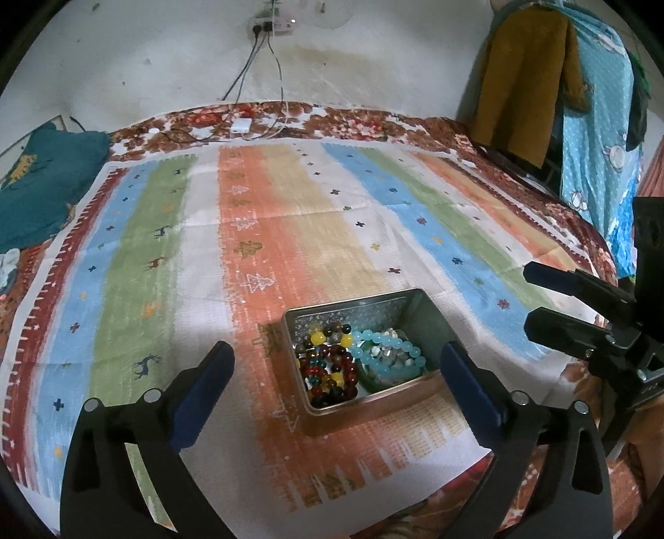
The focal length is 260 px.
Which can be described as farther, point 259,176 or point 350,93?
point 350,93

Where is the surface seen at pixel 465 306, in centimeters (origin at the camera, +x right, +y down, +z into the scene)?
(18.3, 4.6, 32.9)

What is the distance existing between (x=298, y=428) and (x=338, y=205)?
0.397 m

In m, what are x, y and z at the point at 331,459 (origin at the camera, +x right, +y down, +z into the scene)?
(-0.004, 0.155, 0.172)

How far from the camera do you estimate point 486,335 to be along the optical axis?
0.294 metres

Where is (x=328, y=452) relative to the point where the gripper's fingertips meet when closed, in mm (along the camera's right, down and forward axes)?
(-6, 115, 46)

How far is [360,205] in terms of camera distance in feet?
1.610

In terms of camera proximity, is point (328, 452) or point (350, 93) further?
point (350, 93)

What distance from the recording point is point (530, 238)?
0.558 m

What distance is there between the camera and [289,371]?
9.19 inches

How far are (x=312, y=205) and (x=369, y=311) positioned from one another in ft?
0.937

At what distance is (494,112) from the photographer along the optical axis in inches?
36.54

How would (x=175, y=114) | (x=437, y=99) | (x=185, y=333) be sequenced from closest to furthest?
(x=185, y=333) → (x=175, y=114) → (x=437, y=99)

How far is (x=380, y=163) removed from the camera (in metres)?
0.708

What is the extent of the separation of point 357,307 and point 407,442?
13.7 cm

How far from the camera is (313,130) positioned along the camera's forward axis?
829 mm

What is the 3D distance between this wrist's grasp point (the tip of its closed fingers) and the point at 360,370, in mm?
132

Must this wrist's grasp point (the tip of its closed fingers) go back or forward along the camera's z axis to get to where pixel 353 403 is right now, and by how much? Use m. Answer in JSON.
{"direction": "forward", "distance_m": 0.024}

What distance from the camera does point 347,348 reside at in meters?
0.250

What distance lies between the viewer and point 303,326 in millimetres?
229

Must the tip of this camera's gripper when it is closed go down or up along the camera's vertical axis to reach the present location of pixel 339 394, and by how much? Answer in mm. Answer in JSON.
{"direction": "down", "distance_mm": 76}

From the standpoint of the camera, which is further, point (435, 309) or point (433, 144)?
point (433, 144)

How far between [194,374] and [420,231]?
449 millimetres

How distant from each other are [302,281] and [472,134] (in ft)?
4.228

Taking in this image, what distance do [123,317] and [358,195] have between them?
47.7cm

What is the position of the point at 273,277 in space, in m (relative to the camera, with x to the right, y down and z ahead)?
(-0.081, 0.005, 0.321)

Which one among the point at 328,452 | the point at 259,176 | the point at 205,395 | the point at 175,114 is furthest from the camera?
the point at 175,114
